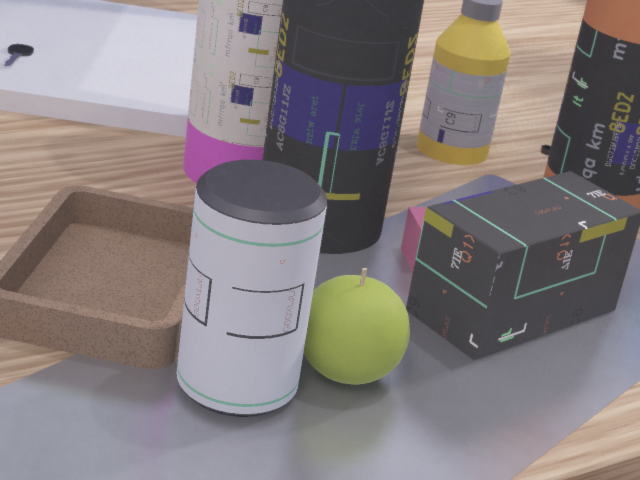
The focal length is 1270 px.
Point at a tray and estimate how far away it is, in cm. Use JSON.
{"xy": [101, 273], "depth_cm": 76.8}
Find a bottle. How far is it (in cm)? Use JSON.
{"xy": [465, 86], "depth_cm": 96.5}
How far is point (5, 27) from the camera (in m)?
1.074
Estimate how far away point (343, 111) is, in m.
0.788
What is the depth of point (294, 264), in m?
0.626
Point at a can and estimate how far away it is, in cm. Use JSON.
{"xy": [249, 286], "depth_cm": 62.4}
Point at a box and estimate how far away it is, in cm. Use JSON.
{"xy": [521, 262], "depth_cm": 72.9}
